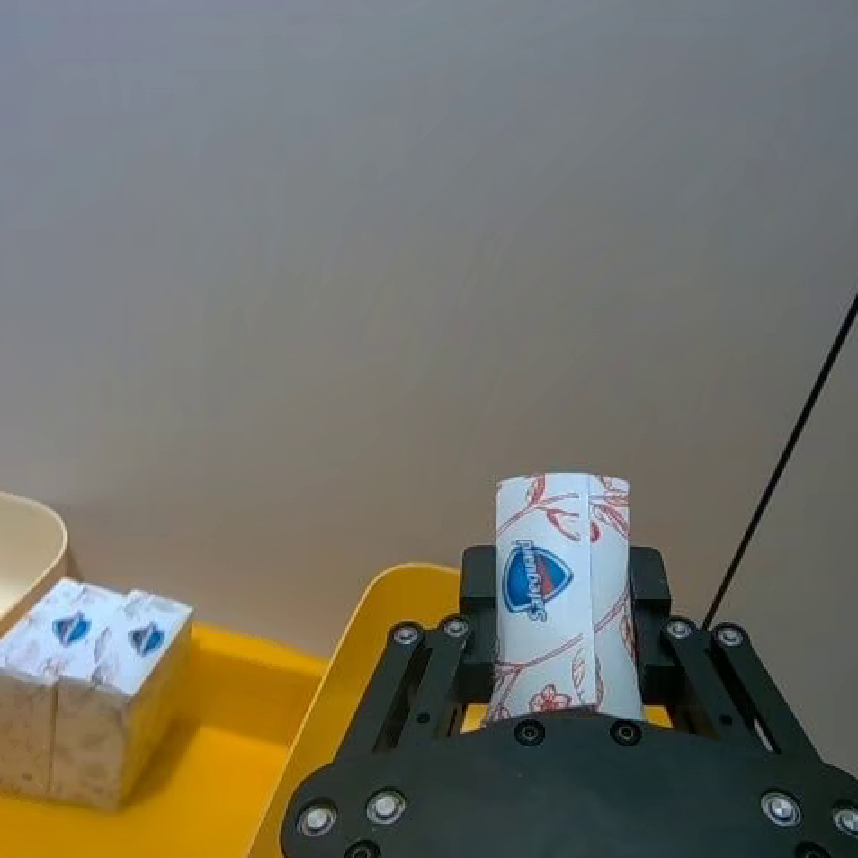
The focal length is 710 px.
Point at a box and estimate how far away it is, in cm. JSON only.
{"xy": [117, 693], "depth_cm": 32.2}
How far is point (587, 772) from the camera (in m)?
0.114
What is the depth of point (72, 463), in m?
0.426
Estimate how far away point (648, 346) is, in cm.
34.3
